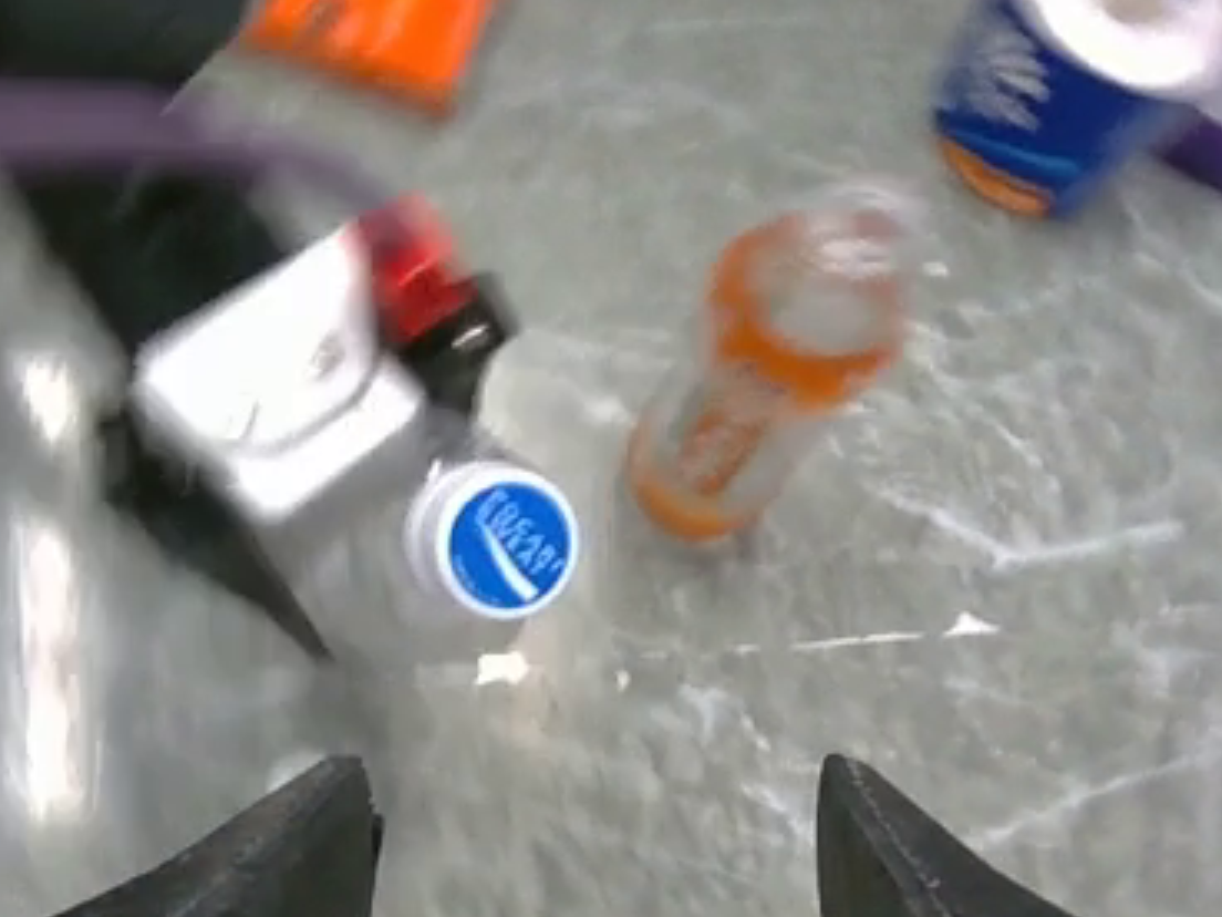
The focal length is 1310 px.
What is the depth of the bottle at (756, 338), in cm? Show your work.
Physical size ≈ 5.7 cm
Endpoints: (707, 296), (840, 411)
Size in the image = sqrt((840 - 707)^2 + (411 - 296)^2) = 176 px
Distance from the camera = focal length * physical size / size in the image = 1310 * 5.7 / 176 = 42.4 cm
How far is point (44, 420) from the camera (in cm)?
53.2
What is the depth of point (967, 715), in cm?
57.9
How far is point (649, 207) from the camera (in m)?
0.609
